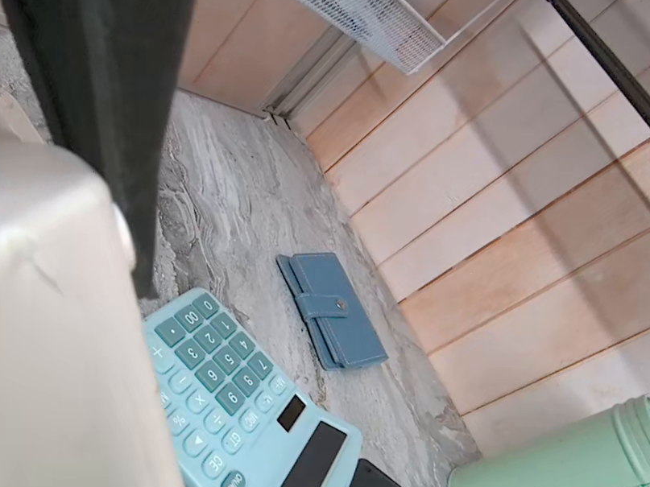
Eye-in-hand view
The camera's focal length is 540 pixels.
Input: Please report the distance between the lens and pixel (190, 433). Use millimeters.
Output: 273 mm.
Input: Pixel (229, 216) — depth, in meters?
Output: 0.464 m.
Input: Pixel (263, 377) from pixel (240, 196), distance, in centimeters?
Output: 19.8 cm.
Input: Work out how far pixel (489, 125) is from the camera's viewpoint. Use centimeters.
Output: 67.1 cm.
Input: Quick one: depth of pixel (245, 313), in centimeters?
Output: 40.1 cm.
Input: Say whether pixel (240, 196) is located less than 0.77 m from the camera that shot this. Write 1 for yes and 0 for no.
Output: 1
